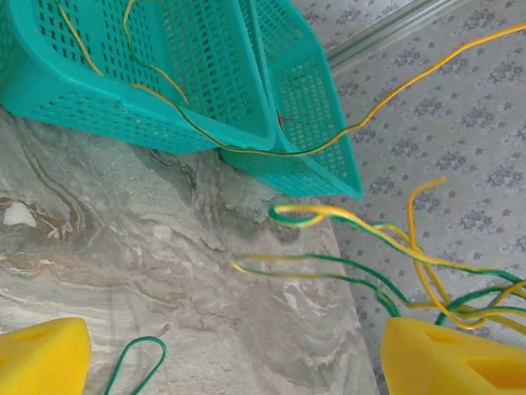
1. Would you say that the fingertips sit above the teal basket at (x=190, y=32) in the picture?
no
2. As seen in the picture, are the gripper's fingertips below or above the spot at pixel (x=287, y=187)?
below
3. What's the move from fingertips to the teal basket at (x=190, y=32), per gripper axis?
left by 5.3 centimetres, up by 6.0 centimetres, forward by 41.7 centimetres
